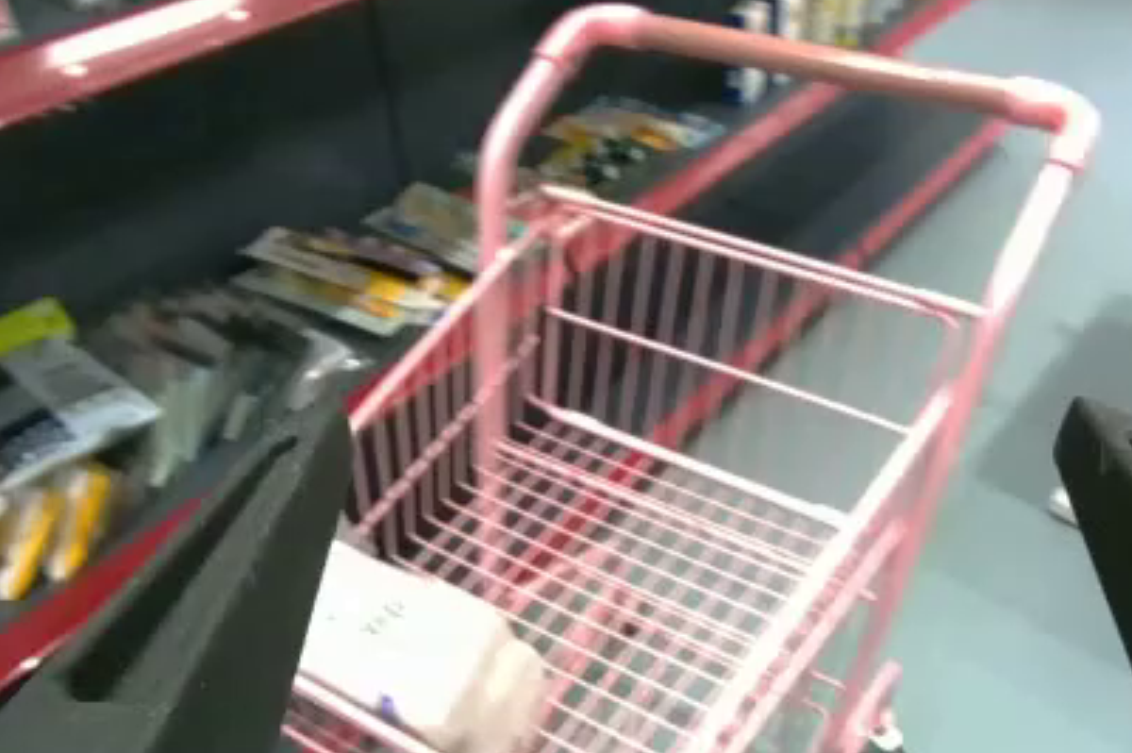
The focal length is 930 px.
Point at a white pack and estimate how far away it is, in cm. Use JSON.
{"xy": [423, 663], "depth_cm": 49.0}
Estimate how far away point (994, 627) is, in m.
1.332
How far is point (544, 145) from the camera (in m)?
1.342
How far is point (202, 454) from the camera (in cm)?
90.9
